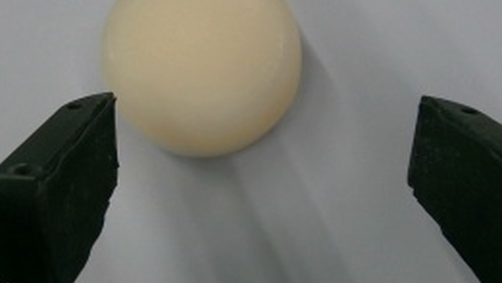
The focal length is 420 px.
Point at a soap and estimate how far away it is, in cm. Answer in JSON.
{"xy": [200, 47], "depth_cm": 13.2}
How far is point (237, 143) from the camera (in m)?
0.134
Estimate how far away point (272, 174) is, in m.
0.148
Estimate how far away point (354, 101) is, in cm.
15.6
